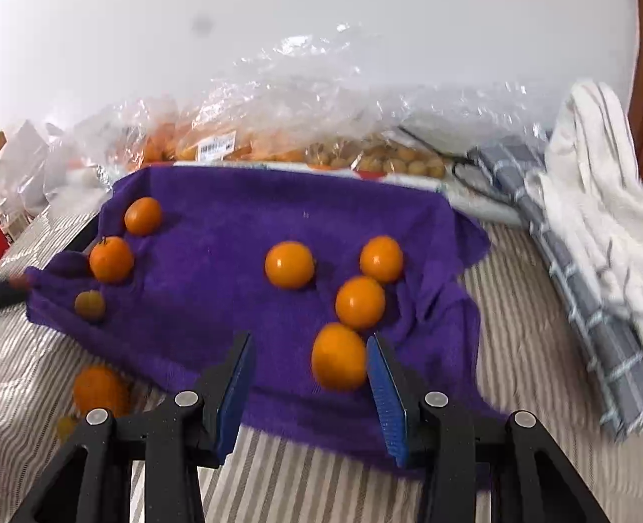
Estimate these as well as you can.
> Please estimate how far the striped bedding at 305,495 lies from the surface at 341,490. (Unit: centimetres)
1.9 cm
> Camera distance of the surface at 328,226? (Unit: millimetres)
266 mm
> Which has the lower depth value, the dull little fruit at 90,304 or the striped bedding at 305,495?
the striped bedding
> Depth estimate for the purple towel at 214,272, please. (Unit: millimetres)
233 mm
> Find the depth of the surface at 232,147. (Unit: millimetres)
342 mm
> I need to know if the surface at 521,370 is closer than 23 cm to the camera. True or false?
true
